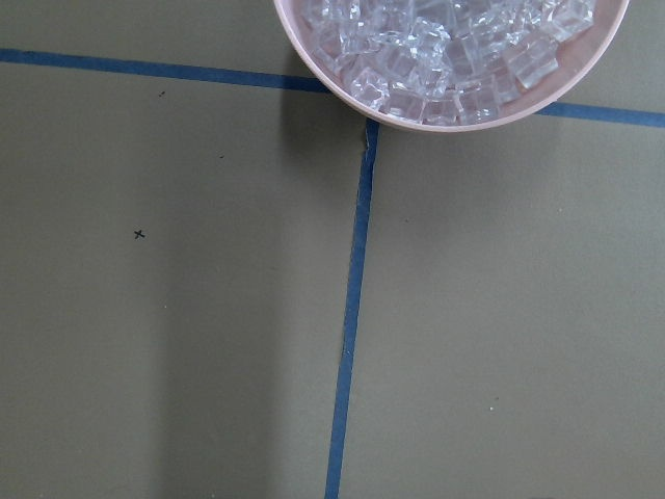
pixel x=494, y=280 z-depth: 36 cm.
direct distance pixel x=167, y=102–pixel x=494, y=280: 28 cm.
pixel x=452, y=312 distance to camera: 36 cm.
pixel x=182, y=113 depth value: 36 cm.
estimated 3D distance, pixel x=339, y=394 to pixel x=452, y=312: 11 cm.
pixel x=167, y=102 distance to camera: 36 cm.
viewer distance to pixel x=339, y=394: 37 cm.
pixel x=178, y=93 distance from lens: 36 cm.
